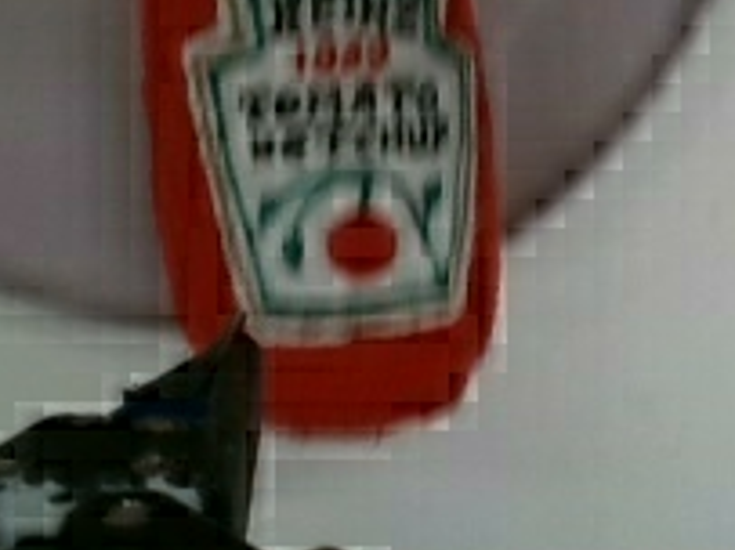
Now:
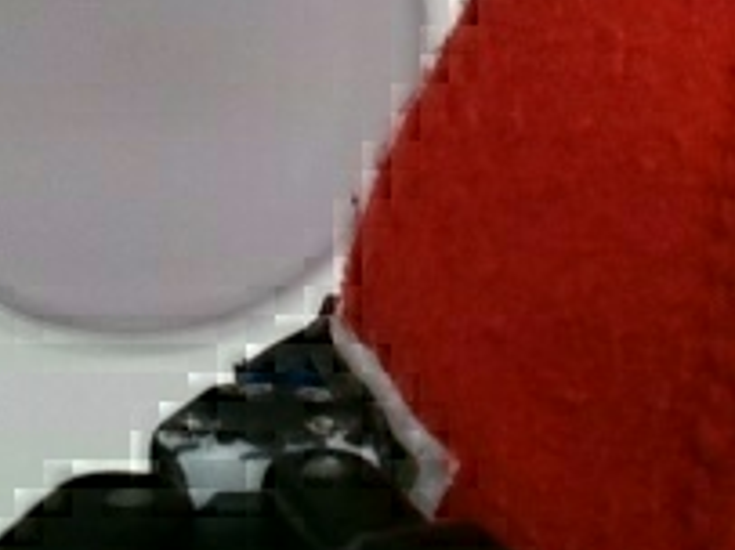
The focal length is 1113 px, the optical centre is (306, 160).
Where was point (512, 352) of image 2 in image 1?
moved
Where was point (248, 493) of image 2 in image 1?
on the gripper
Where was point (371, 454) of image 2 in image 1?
on the gripper
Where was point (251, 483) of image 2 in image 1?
on the gripper
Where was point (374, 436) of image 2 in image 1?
on the gripper
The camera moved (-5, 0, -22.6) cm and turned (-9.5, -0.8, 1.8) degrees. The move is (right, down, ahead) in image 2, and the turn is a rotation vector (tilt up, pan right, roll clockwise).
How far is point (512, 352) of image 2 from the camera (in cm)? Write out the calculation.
In image 1: it moved, so can't triangulate
Depth: about 15.0 cm
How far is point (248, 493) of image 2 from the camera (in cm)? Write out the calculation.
In image 1: it moves with the camera, so can't triangulate
Depth: about 11.2 cm
